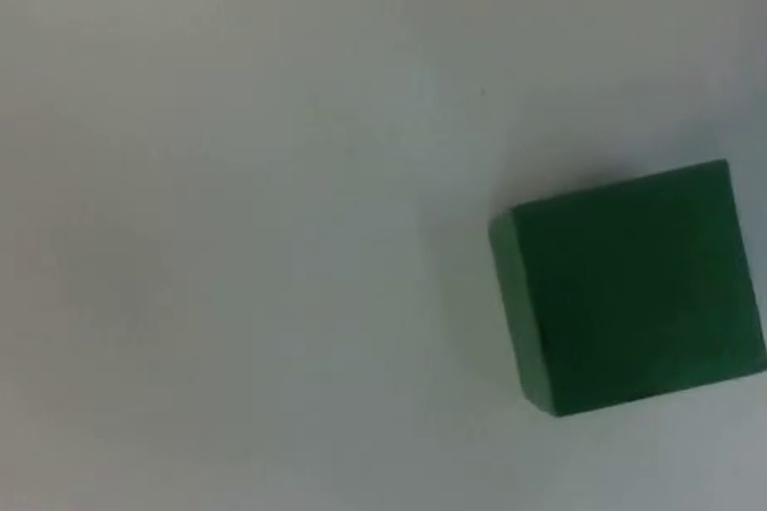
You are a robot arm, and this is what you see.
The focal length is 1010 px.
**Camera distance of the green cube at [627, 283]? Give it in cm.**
22.9 cm

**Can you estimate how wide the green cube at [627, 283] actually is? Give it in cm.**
5.9 cm

